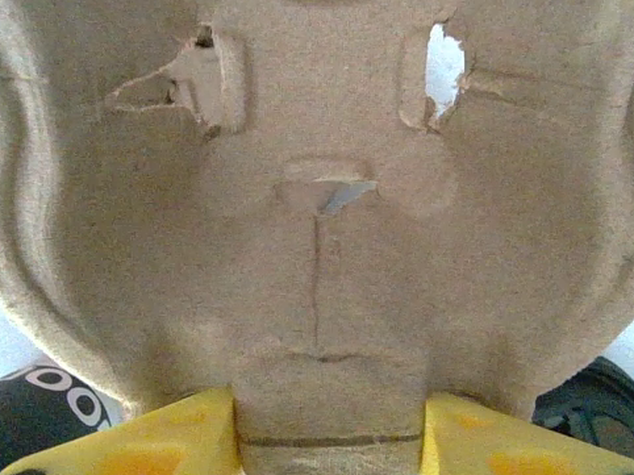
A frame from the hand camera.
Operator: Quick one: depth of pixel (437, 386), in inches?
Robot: Approximately 3.6 inches
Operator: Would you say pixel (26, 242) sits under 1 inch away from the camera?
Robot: No
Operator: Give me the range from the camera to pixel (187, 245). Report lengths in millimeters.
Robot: Approximately 95 millimeters
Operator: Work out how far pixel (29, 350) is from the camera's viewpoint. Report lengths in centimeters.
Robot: Approximately 26.7 centimeters
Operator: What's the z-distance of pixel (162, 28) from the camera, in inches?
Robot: Approximately 3.4 inches
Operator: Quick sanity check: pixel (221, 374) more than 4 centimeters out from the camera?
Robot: Yes
